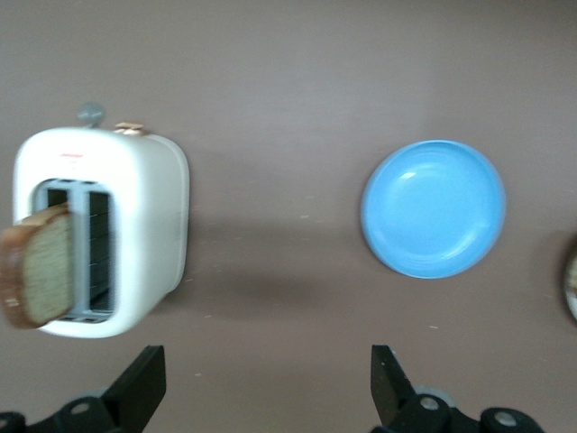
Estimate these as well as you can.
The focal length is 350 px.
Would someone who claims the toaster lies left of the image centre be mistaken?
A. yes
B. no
B. no
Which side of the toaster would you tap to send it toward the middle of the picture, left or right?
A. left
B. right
A. left
